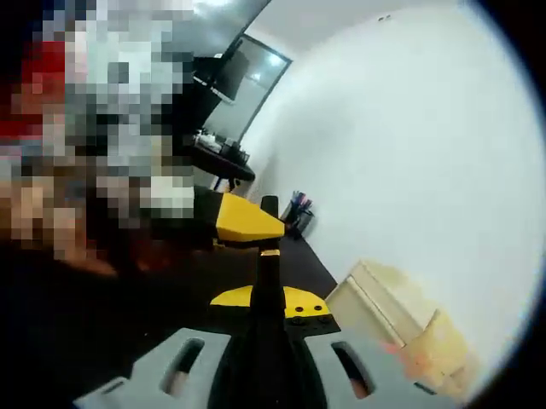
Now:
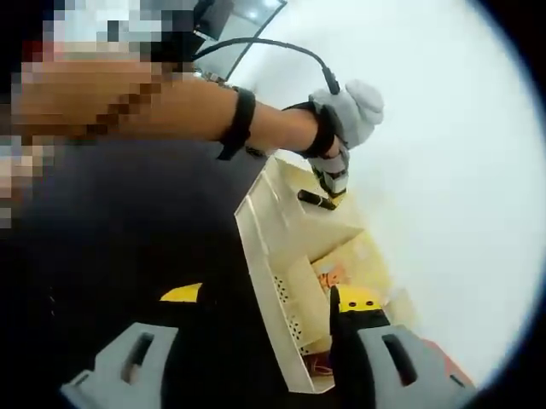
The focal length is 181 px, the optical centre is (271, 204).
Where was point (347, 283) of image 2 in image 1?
[431, 365]
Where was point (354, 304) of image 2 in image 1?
on the gripper
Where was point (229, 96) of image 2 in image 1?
moved
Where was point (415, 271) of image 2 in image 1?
[477, 329]
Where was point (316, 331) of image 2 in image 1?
out of view
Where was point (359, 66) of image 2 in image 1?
[397, 130]
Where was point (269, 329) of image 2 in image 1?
out of view
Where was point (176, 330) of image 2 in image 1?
on the gripper
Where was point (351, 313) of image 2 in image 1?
on the gripper
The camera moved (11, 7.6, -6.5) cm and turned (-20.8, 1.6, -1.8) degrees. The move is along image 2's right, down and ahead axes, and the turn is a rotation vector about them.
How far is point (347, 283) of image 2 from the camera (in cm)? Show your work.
Match in image 1: (431, 365)
Lens distortion: too large to triangulate
Depth by eye ≈ 25.1 cm
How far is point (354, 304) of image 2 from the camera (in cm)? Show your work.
Match in image 1: it moves with the camera, so can't triangulate
Depth by eye ≈ 8.1 cm
